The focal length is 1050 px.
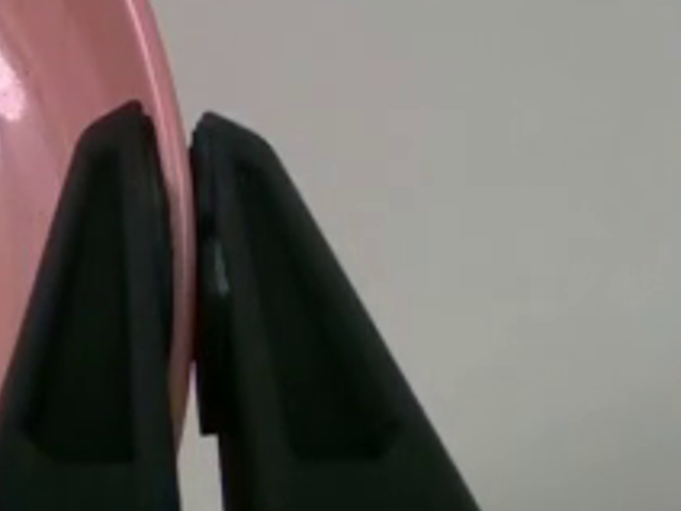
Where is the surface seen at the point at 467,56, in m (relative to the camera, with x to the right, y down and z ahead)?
(0.051, -0.085, 0.466)

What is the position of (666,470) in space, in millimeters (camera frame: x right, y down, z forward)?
(86, 59, 325)

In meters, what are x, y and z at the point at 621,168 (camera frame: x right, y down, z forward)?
(0.095, -0.031, 0.403)

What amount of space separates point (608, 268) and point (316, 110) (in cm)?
15.1

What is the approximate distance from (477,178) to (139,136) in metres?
0.316

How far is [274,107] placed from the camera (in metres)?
0.479

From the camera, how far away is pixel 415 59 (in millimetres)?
474

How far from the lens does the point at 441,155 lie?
0.431 meters

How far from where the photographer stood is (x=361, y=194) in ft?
1.409

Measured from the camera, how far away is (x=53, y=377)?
0.085 metres

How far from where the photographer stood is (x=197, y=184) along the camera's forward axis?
10.9 centimetres

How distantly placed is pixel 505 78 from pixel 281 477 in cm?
38.8

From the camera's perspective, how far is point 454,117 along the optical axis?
0.445m

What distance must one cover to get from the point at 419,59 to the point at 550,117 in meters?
0.071

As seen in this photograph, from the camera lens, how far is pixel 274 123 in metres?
0.472

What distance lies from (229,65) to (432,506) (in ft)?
1.470

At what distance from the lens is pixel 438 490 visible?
0.081 meters
